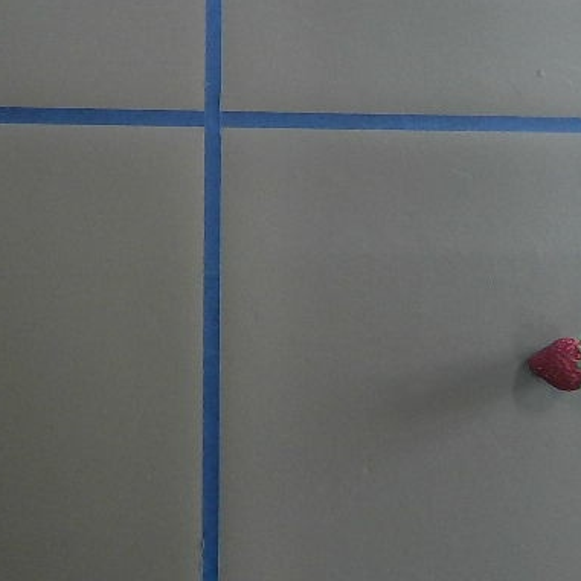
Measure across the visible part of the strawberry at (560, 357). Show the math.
Actual span ~ 2.9 cm
Edges: (559, 339), (563, 389)
Apparent span = sqrt((563 - 559)**2 + (389 - 339)**2) = 50 px
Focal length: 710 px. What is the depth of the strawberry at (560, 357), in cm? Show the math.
Distance = focal length * actual span / apparent span = 710 * 2.9 / 50 = 41.2 cm
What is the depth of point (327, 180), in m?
0.44
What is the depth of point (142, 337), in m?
0.42
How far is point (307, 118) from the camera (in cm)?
43.7
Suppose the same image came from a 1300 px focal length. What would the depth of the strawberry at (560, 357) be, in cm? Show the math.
Distance = focal length * actual span / apparent span = 1300 * 2.9 / 50 = 75.4 cm
